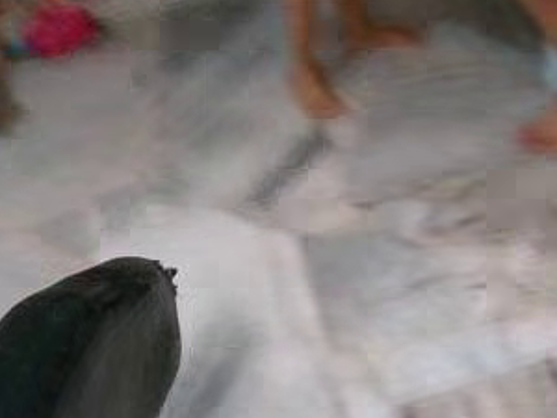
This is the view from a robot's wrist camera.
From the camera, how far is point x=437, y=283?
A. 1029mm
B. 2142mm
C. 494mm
A
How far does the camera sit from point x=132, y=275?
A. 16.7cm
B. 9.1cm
B
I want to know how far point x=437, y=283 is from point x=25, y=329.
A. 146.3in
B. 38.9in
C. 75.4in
B
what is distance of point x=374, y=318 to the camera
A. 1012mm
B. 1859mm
A
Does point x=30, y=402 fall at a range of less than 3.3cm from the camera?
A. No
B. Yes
A
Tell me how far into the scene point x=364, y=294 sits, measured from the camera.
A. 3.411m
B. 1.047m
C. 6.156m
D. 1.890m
B
